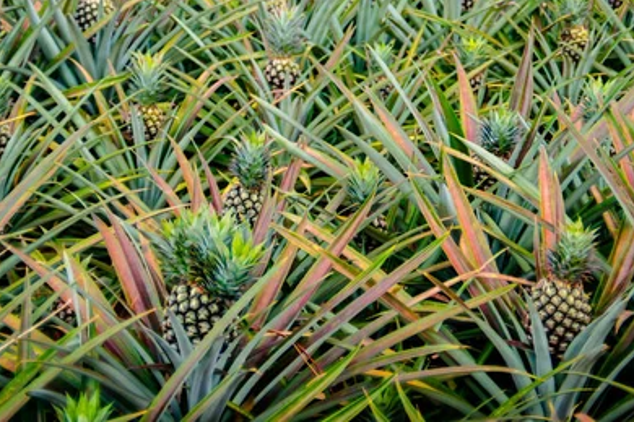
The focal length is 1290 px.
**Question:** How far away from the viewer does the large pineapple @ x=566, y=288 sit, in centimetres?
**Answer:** About 239.1cm from the camera.

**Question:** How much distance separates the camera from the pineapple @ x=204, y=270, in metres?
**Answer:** Roughly 2.246m.

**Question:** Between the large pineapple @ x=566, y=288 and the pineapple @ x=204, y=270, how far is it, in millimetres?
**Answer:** Best guess: 677mm.

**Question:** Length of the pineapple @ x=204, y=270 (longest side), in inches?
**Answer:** I'd say 9.2in.

